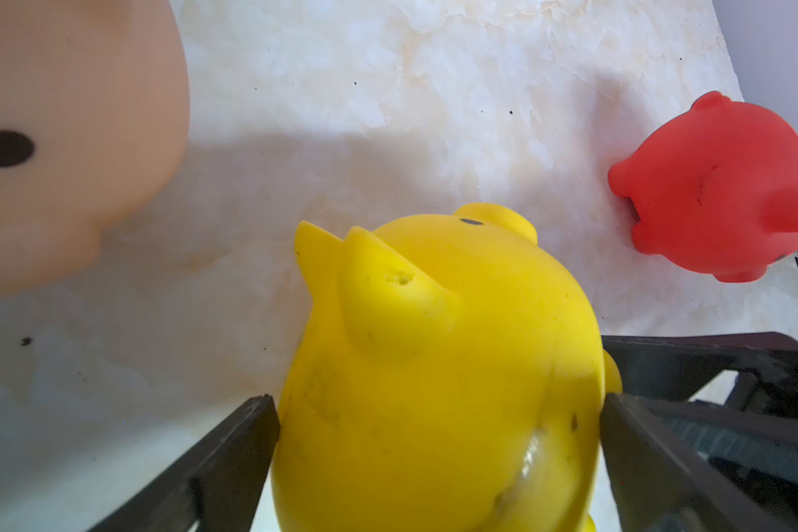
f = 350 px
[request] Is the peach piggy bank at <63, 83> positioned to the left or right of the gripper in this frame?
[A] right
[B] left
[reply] [B]
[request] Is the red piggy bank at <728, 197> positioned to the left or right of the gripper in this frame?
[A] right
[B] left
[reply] [A]
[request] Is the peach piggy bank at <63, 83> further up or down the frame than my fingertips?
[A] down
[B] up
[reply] [B]
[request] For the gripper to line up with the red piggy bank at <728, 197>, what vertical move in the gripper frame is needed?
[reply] up: 0.4 centimetres
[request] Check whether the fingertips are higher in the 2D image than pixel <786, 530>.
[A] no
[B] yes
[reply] [B]
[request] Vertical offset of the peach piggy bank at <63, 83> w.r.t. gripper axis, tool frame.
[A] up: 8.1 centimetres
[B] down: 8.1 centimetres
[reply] [A]
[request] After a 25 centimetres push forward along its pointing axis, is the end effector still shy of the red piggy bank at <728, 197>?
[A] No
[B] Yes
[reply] [A]
